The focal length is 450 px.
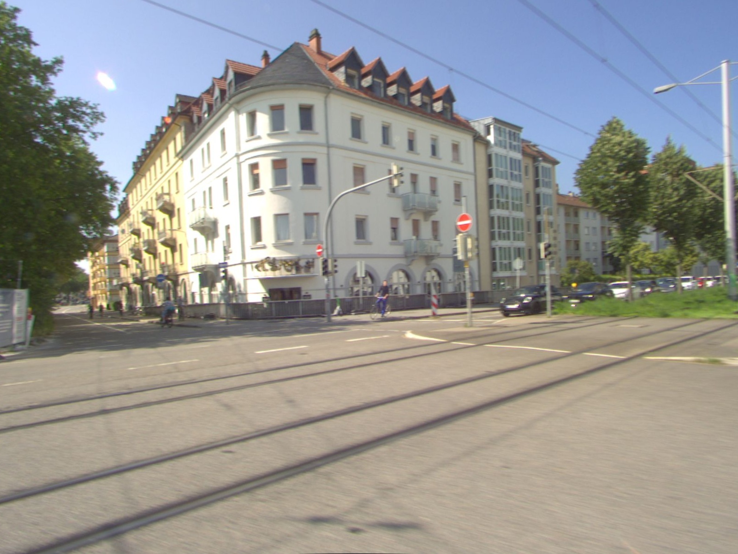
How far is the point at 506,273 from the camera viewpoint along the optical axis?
4278 centimetres

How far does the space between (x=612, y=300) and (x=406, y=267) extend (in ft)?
47.7

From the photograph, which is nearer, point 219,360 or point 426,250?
point 219,360

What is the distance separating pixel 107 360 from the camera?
10309 mm

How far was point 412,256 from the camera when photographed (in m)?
34.1

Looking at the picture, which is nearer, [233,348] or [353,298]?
[233,348]

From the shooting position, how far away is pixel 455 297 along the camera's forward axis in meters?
31.7

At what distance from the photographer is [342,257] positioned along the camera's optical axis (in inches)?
1197

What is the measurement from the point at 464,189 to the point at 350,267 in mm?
14778

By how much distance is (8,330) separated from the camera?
1370 cm

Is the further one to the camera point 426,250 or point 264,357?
point 426,250

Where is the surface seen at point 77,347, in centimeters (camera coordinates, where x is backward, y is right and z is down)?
(-1435, -949, 220)

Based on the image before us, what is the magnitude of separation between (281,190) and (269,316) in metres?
8.39

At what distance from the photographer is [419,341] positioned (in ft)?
39.1

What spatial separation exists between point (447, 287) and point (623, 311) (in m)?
17.7

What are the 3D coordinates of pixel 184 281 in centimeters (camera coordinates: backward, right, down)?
(-4447, -1842, 48)

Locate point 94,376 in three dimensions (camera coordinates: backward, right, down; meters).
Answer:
(-7.98, -4.96, 1.73)

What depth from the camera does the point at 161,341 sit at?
1536 cm

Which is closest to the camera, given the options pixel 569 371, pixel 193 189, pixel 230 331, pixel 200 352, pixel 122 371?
pixel 569 371

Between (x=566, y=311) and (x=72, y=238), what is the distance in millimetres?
24454

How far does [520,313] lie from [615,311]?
14.0ft

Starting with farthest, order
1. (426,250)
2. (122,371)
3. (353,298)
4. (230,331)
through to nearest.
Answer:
(426,250)
(353,298)
(230,331)
(122,371)

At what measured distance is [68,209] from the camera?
22.4 m
